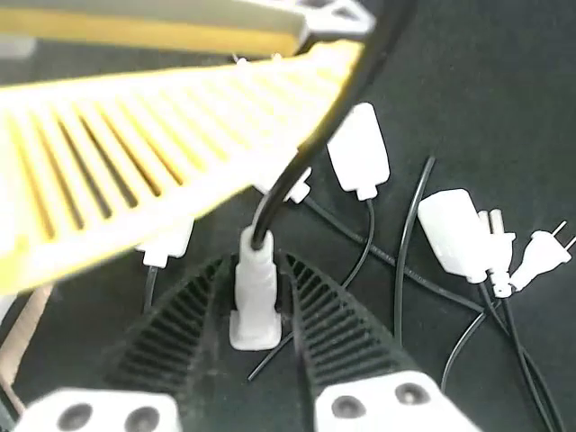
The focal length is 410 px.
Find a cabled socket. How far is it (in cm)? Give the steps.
Position in the image: (255, 310)
Endpoints: (234, 288), (276, 288)
Size in pixels = 276 - 234 = 42 px
True size ≈ 1.3 cm
Distance from the camera = focal length · true size / size in pixels = 410 · 1.3 / 42 = 12.7 cm
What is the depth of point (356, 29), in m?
0.07
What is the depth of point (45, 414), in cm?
7.0
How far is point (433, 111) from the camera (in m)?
0.27
